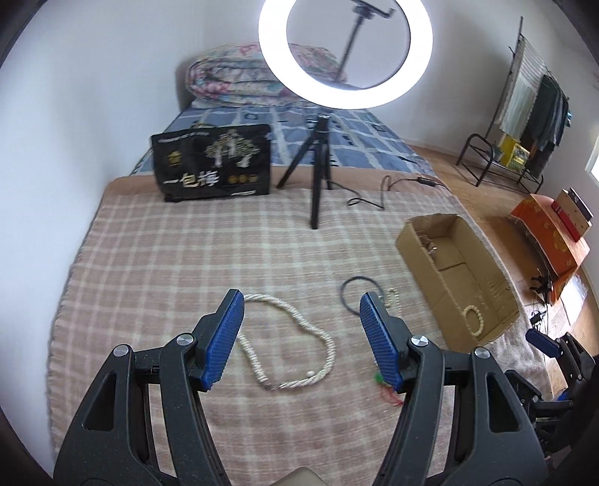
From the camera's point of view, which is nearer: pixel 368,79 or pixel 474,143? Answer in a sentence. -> Pixel 368,79 sits closer.
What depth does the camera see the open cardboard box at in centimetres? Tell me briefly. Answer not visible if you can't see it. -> Approximately 34.5 cm.
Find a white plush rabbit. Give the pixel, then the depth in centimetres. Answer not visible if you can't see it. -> not visible
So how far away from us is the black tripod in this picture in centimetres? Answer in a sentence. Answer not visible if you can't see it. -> It's roughly 40.5 cm from the lens.
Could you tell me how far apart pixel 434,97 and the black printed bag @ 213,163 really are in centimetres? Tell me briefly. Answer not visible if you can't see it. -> 188.7 cm or so.
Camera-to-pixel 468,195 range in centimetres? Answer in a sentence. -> I'd say 132.1 cm.
